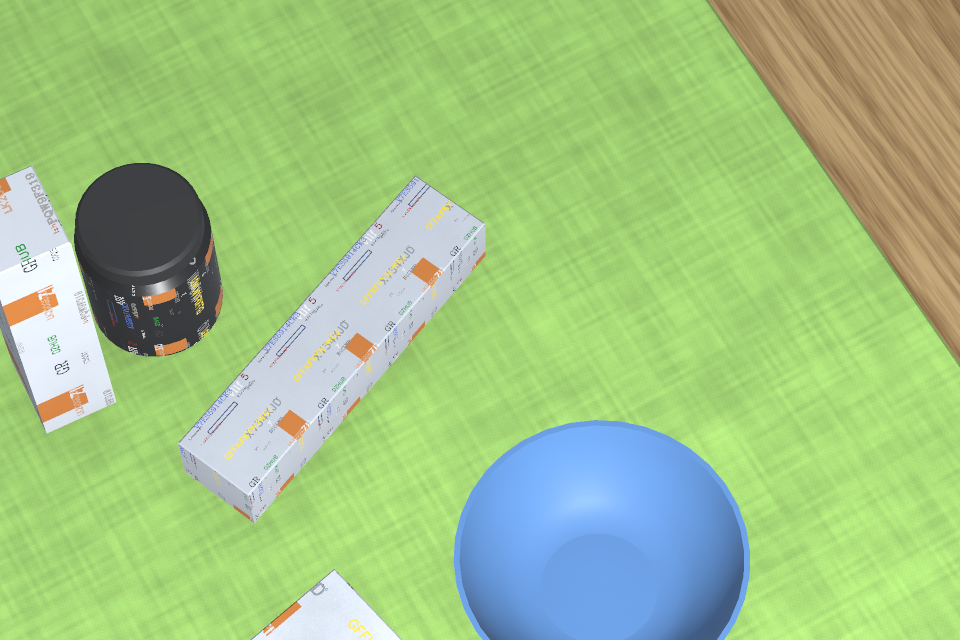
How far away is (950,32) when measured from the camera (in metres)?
2.591

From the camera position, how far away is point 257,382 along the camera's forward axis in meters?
1.567

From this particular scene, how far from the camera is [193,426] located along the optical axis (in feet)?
5.108

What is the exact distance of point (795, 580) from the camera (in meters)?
1.562

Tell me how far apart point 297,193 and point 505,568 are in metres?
0.250

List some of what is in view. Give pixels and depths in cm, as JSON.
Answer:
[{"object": "jar", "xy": [148, 259], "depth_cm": 153.0}]

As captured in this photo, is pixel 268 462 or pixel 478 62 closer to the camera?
pixel 268 462

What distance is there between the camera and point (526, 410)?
1603 millimetres

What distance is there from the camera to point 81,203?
154.4 centimetres

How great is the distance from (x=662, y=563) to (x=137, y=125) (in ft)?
1.263

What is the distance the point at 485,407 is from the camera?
1604 millimetres

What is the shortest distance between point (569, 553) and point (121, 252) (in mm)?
277

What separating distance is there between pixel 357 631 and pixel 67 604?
0.521 feet

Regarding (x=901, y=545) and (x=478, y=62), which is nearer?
(x=901, y=545)

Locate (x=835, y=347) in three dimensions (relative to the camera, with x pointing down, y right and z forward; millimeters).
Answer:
(15, 190, 1617)

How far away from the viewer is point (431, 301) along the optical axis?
5.272ft

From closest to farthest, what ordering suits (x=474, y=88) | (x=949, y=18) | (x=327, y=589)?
(x=327, y=589) < (x=474, y=88) < (x=949, y=18)

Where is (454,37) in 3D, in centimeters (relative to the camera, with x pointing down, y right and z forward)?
(-15.9, -1.4, 170.0)
